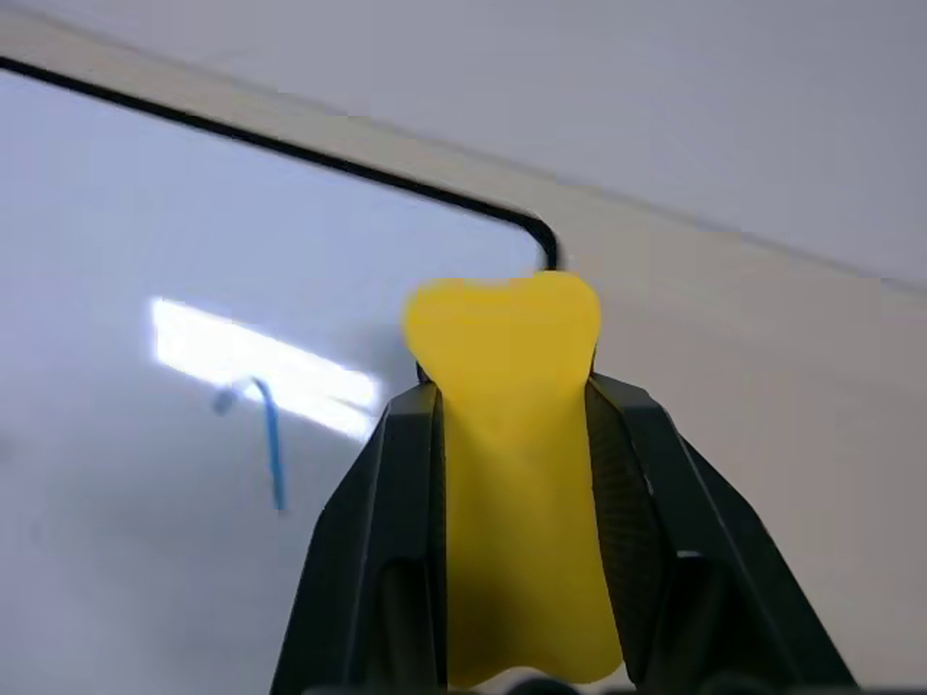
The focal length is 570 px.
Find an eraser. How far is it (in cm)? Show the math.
Location: (514, 478)
Edge pixels: (499, 281), (523, 665)
Span in the image = √((523 - 499)² + (665 - 281)²) = 385 px
True span ≈ 6.3 cm
Depth = focal length × true span / span in the image = 570 × 6.3 / 385 = 9.3 cm
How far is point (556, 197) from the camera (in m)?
0.178
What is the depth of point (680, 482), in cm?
6.8
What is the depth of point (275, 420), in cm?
14.3
